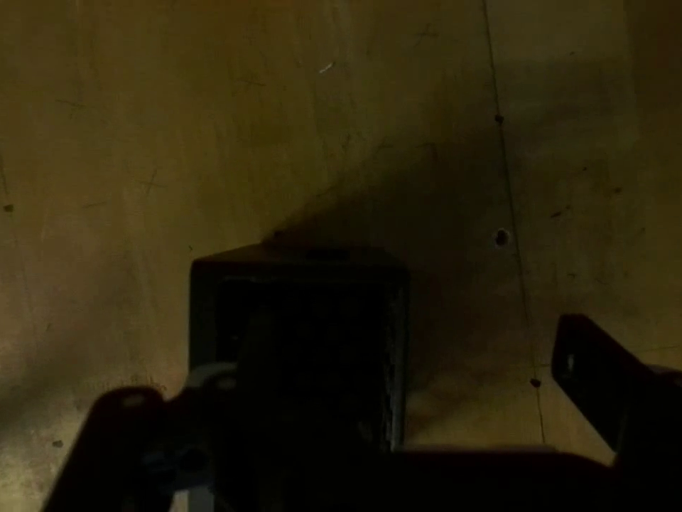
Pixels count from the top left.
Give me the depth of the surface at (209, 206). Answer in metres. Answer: 0.314 metres
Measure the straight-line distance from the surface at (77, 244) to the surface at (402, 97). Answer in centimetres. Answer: 21.7 centimetres
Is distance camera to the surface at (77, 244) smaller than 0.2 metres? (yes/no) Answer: no
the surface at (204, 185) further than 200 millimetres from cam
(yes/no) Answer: yes
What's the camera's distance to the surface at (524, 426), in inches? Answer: 12.6 inches
